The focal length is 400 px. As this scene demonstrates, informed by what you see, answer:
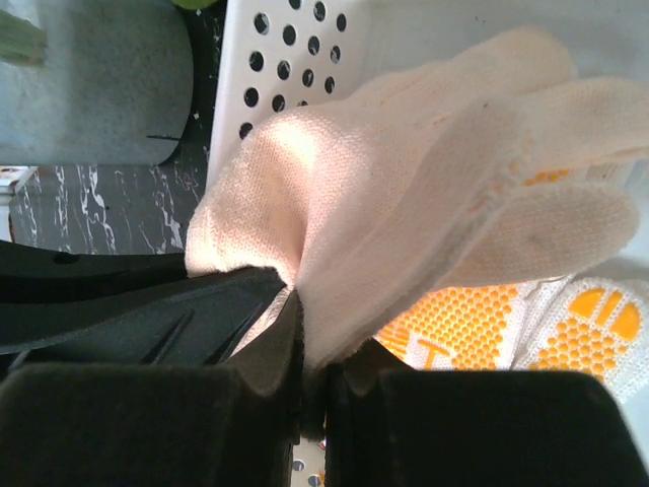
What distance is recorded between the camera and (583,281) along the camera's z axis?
0.485 feet

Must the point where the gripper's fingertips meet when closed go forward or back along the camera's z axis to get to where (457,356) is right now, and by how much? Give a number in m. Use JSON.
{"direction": "forward", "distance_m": 0.031}

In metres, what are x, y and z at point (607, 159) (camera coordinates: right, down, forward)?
(0.092, -0.029, 0.128)

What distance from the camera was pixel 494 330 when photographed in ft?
0.545

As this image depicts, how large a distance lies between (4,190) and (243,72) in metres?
0.779

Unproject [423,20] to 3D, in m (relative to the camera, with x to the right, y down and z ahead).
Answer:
(0.047, -0.109, 0.189)

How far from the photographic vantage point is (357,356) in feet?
0.277

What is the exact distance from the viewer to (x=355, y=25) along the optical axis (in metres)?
0.198

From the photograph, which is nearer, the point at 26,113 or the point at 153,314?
the point at 153,314

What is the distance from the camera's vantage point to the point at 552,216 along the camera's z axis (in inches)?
4.30

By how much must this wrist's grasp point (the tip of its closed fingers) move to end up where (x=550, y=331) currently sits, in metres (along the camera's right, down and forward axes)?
(0.091, 0.013, 0.006)

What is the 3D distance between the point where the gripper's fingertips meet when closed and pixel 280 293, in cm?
1.5

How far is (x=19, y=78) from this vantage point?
0.236 meters

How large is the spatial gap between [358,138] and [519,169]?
0.161 feet

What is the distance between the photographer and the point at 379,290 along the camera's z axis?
9.4cm

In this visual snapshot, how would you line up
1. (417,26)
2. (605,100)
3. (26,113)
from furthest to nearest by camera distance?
(26,113), (417,26), (605,100)

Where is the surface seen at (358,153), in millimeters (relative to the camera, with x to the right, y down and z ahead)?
(10, -28, 119)

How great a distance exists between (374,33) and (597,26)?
0.099 meters

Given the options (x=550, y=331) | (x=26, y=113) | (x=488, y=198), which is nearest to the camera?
(x=488, y=198)

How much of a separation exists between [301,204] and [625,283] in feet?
0.392

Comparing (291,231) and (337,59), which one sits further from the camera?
(337,59)

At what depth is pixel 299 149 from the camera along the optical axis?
0.441ft

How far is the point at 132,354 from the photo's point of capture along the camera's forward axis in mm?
145

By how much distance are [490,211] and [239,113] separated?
0.388 ft

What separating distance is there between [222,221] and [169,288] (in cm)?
3.0

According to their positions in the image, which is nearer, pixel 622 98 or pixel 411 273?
pixel 411 273

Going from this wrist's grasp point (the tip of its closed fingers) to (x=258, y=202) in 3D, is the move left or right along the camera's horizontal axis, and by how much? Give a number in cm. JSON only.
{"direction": "left", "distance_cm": 2.1}
